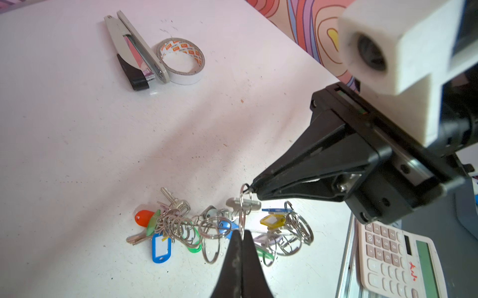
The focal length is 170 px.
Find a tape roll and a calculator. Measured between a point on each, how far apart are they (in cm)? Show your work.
Tape roll: at (173, 46), depth ≈ 34.6 cm
Calculator: at (400, 266), depth ≈ 31.5 cm
Difference across the image ≈ 60.0 cm
Depth difference = 34.6 − 31.5 = 3.1 cm
Distance = √(difference across the image² + depth difference²) = √(60.0² + 3.1²) = 60.1 cm
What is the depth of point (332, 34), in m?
0.525
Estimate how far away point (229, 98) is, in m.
0.360
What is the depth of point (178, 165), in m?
0.274
